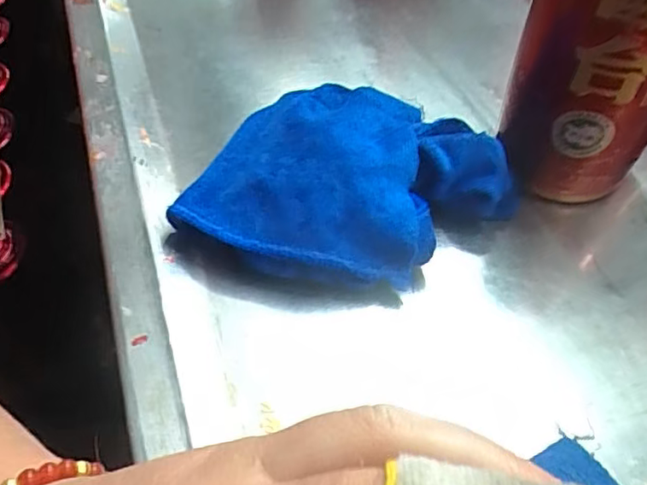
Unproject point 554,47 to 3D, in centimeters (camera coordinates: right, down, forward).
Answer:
(10.8, -9.1, 27.8)

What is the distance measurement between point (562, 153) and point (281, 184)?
139 millimetres

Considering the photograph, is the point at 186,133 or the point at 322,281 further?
the point at 186,133

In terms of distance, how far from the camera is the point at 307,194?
27.9 centimetres

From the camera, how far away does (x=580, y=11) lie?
25.3 centimetres

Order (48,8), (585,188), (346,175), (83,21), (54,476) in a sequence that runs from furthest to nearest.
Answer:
(48,8), (83,21), (585,188), (346,175), (54,476)

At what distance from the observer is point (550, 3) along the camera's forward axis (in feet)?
0.884

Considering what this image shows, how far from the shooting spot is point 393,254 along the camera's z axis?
273mm

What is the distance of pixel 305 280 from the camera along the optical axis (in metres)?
0.284

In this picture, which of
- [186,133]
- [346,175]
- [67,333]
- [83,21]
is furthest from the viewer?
[67,333]

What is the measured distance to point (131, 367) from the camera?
0.262 m

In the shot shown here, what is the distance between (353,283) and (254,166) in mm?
79

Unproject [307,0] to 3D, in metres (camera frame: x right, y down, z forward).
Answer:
(-0.012, -0.191, 0.471)

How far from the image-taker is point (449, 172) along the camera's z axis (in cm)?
29.0

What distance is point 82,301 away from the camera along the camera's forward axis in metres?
0.723

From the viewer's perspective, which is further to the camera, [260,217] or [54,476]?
[260,217]

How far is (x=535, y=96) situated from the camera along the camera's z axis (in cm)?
29.9

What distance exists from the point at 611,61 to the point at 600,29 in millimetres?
14

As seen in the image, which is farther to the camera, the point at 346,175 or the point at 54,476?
the point at 346,175

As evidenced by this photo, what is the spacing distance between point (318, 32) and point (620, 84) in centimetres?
22.0

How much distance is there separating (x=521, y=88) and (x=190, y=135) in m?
0.188

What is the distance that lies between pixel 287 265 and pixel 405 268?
55 millimetres

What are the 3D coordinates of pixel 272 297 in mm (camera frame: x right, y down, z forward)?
(-25, 27, 295)
